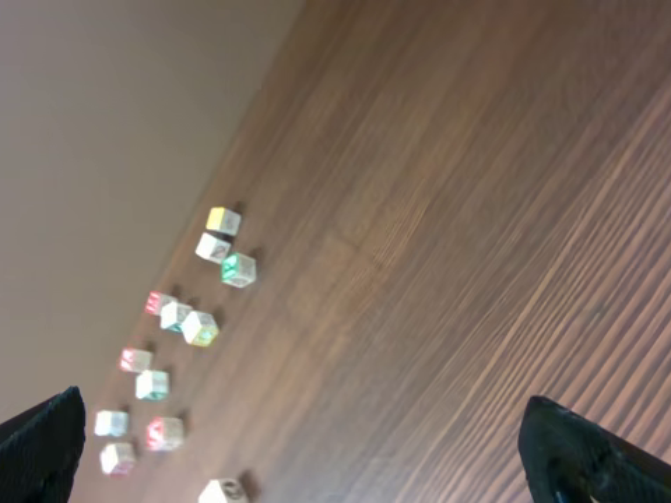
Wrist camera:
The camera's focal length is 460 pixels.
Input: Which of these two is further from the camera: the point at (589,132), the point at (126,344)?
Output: The point at (126,344).
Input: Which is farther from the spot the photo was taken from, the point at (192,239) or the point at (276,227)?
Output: The point at (192,239).
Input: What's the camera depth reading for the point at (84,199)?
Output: Approx. 0.592 meters.
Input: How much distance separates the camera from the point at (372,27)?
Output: Approx. 0.549 meters.
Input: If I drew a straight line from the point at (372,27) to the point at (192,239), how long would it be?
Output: Approx. 0.384 meters.
